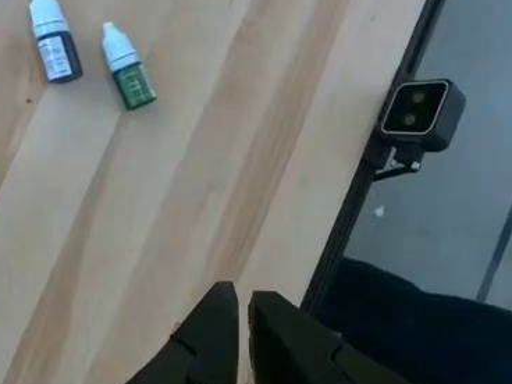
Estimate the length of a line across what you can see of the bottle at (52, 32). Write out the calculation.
True size ≈ 1.7 cm
Edge pixels: (36, 37), (68, 28)
Apparent size = √((68 - 36)² + (37 - 28)²) = 33 px
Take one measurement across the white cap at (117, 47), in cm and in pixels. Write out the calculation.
True size ≈ 2.5 cm
Edge pixels: (107, 22), (125, 66)
Apparent size = √((125 - 107)² + (66 - 22)²) = 48 px
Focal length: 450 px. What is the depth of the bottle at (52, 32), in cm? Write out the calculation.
Distance from the camera = focal length · true size / apparent size = 450 · 1.7 / 33 = 23.2 cm
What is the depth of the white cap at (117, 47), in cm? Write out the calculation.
Distance from the camera = focal length · true size / apparent size = 450 · 2.5 / 48 = 23.4 cm
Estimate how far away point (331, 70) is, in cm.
33.2
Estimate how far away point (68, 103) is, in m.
0.252
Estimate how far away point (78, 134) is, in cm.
25.7
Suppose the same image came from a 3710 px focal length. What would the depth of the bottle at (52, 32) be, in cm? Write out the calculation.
Distance from the camera = focal length · true size / apparent size = 3710 · 1.7 / 33 = 191.1 cm
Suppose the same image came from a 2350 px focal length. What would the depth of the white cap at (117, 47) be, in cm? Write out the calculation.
Distance from the camera = focal length · true size / apparent size = 2350 · 2.5 / 48 = 122.4 cm
